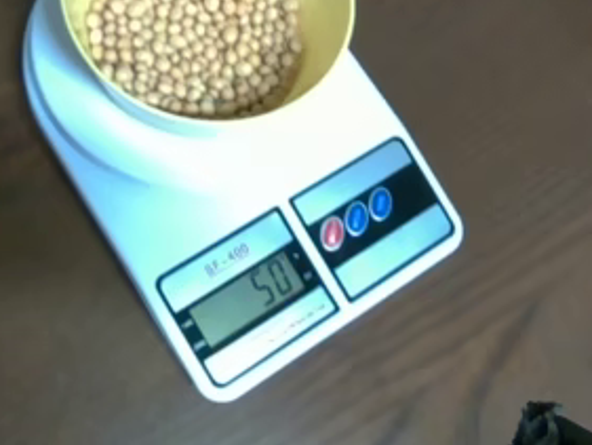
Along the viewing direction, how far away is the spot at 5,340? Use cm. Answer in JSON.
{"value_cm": 28.9}
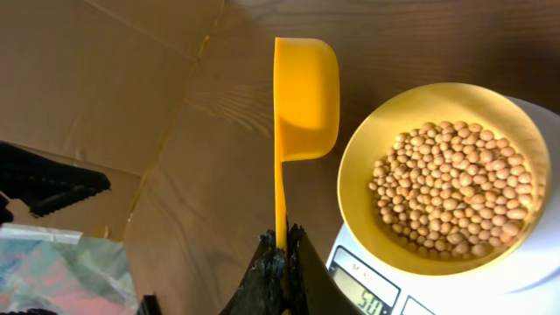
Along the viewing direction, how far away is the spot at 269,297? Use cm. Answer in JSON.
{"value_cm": 6.6}
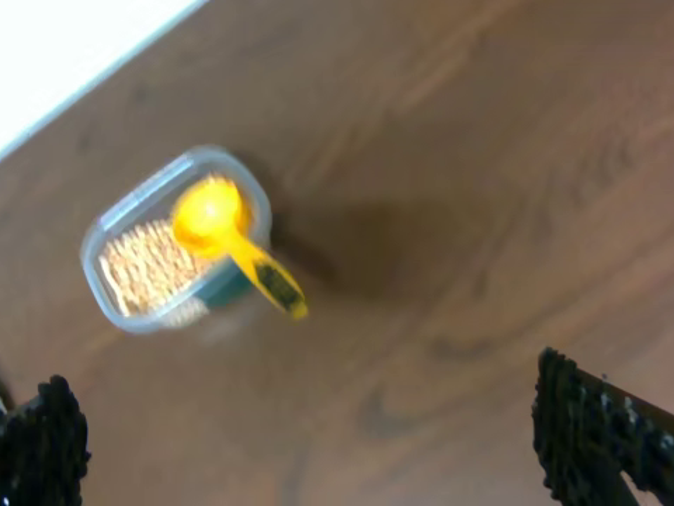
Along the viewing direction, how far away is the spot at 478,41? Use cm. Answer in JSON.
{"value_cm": 47.3}
